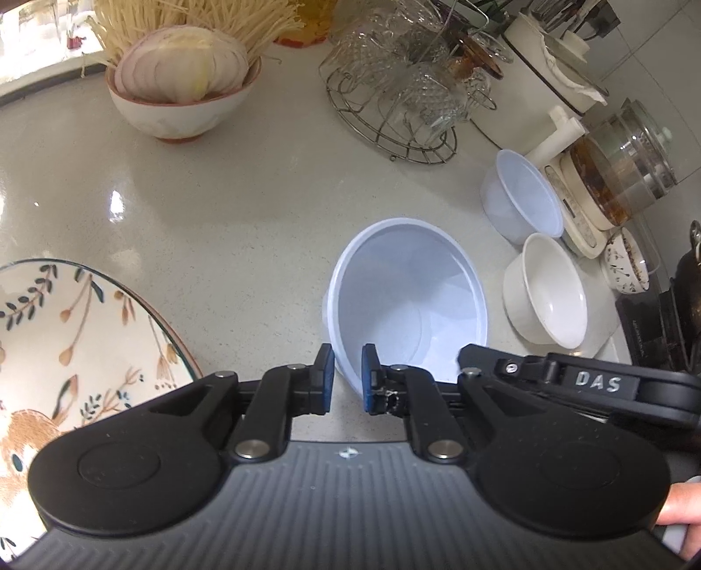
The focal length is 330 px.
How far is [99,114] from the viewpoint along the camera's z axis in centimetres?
20.3

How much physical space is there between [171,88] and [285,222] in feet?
0.42

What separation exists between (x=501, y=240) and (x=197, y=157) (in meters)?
0.32

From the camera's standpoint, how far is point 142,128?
179 mm

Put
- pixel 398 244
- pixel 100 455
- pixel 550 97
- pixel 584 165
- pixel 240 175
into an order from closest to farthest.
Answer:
pixel 100 455 → pixel 398 244 → pixel 240 175 → pixel 550 97 → pixel 584 165

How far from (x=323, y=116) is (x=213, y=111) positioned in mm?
143

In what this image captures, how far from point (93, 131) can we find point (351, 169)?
0.790ft

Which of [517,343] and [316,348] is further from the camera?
[517,343]

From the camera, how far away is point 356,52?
238 millimetres

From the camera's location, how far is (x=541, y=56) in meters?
0.30

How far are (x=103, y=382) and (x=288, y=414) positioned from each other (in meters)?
0.12

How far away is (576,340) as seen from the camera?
0.878 feet

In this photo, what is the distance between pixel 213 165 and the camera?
233 millimetres

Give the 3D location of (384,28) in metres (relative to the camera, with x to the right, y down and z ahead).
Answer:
(0.030, -0.217, 0.229)

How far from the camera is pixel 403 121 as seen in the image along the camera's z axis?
1.017ft

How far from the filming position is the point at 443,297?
223mm

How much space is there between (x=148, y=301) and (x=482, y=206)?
34.3 cm

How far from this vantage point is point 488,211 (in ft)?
1.13

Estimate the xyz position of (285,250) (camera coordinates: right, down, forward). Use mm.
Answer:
(-46, -18, 231)

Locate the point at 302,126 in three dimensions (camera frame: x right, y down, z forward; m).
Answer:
(-0.046, -0.141, 0.287)

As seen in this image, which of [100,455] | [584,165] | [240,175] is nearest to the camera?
[100,455]

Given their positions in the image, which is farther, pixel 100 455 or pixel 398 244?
pixel 398 244

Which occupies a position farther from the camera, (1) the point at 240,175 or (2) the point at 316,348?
(1) the point at 240,175
